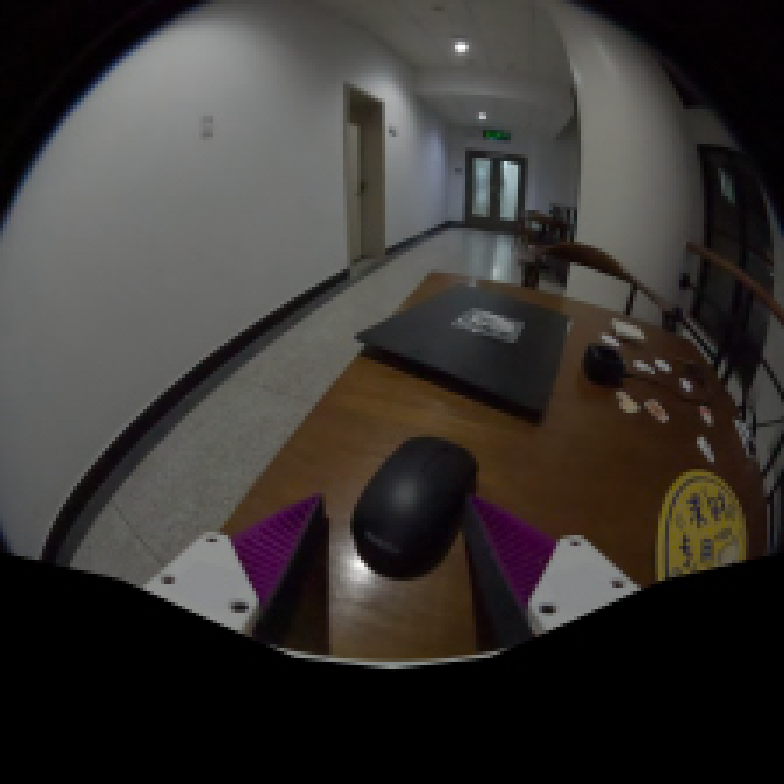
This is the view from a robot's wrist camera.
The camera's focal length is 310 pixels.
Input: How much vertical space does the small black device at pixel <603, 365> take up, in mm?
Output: ~31 mm.
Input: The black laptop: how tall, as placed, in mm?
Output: ~19 mm.
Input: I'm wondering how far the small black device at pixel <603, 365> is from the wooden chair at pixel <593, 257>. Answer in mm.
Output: ~1051 mm.
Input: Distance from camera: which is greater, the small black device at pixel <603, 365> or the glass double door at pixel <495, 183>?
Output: The glass double door.
